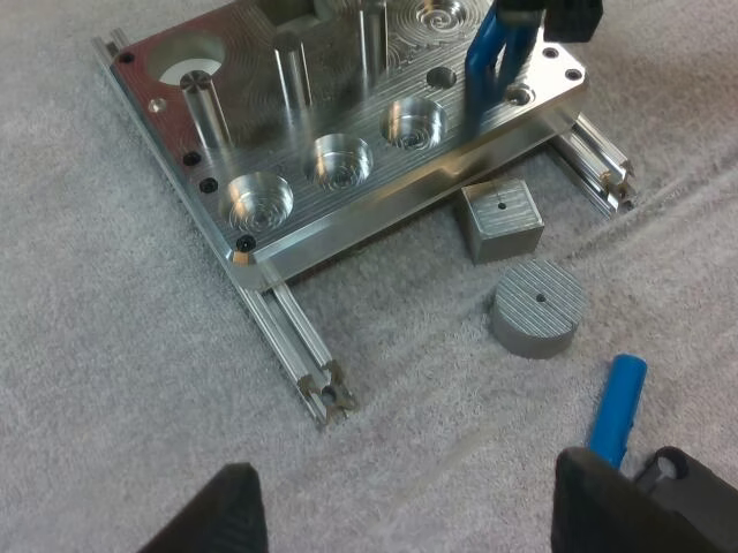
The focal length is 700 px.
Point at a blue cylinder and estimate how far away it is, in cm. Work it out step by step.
Location: (608, 442)
Edge pixels: (601, 405), (634, 414)
Span in the image = sqrt((634 - 601)**2 + (414 - 405)**2) = 34 px
Real span ~ 1.7 cm
Distance from the camera = focal length * real span / span in the image = 700 * 1.7 / 34 = 35.0 cm
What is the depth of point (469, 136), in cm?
40.6
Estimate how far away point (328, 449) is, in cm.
37.6
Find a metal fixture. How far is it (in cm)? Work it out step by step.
Location: (593, 161)
Edge pixels: (566, 132), (632, 205)
Span in the image = sqrt((632 - 566)**2 + (205 - 132)**2) = 98 px
Real span ~ 6.2 cm
Distance from the camera = focal length * real span / span in the image = 700 * 6.2 / 98 = 44.3 cm
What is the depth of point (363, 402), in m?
0.388
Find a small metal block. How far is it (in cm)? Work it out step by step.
Location: (501, 219)
Edge pixels: (461, 228), (536, 209)
Span in the image = sqrt((536 - 461)**2 + (228 - 209)**2) = 77 px
Real span ~ 4.6 cm
Distance from the camera = focal length * real span / span in the image = 700 * 4.6 / 77 = 41.8 cm
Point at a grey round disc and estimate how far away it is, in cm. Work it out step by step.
Location: (539, 298)
Edge pixels: (521, 355), (552, 263)
Span in the image = sqrt((552 - 521)**2 + (355 - 263)**2) = 97 px
Real span ~ 5.4 cm
Distance from the camera = focal length * real span / span in the image = 700 * 5.4 / 97 = 39.0 cm
